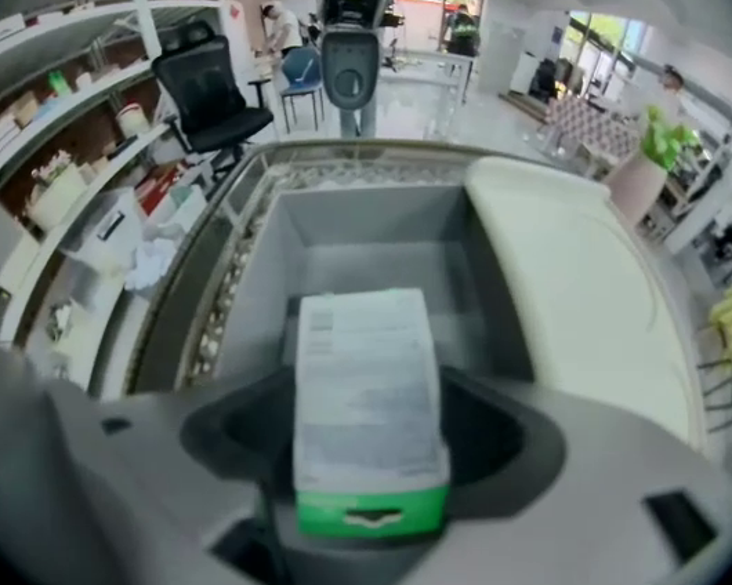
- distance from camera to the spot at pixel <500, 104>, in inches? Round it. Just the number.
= 107
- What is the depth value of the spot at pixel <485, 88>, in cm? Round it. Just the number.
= 306
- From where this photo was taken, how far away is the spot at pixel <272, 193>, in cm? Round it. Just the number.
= 23
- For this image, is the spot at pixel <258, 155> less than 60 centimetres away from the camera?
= yes
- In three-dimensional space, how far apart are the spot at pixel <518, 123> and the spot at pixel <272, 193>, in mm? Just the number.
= 4010
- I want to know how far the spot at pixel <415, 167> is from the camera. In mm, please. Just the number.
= 244
